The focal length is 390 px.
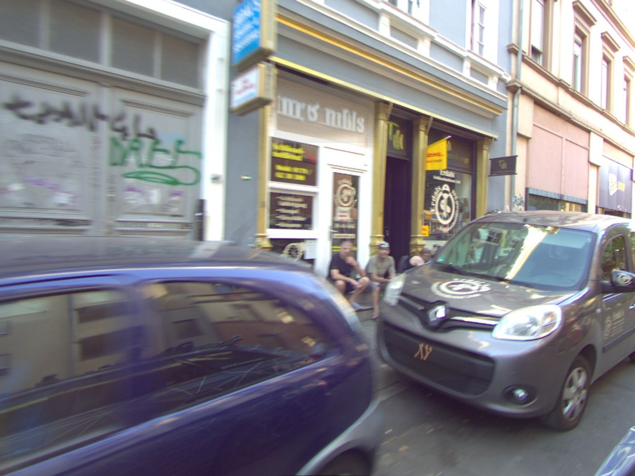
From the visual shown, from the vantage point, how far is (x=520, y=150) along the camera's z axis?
9.97m

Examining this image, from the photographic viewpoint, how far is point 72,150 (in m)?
4.28

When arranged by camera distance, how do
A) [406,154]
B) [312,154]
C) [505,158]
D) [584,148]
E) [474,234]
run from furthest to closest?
[584,148], [505,158], [406,154], [312,154], [474,234]

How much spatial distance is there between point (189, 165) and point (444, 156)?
4.69 meters

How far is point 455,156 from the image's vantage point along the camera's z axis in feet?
28.6

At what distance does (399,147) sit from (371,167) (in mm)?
966

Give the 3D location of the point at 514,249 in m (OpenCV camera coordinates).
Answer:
(2.61, 0.15, 5.16)

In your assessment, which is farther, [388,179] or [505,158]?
[505,158]

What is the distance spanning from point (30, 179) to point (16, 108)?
683 millimetres

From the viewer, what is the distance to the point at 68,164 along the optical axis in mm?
4281

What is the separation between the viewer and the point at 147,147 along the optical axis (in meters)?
4.74

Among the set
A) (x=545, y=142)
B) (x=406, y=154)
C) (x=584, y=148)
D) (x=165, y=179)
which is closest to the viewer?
(x=165, y=179)

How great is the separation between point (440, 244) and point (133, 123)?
3874 millimetres

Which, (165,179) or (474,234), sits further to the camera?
(165,179)

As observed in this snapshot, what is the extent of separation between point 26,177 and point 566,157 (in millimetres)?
13035

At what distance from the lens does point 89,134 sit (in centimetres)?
437

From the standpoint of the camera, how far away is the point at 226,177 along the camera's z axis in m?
5.12

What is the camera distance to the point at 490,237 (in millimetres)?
5122

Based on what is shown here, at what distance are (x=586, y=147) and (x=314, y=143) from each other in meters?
11.3

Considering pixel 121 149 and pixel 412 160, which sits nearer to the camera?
pixel 121 149

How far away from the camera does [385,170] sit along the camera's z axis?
8.00m

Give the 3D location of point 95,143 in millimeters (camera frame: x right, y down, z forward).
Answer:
(-2450, -1009, 4412)

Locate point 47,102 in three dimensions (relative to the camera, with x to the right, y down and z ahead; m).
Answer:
(-2.78, -1.34, 4.13)
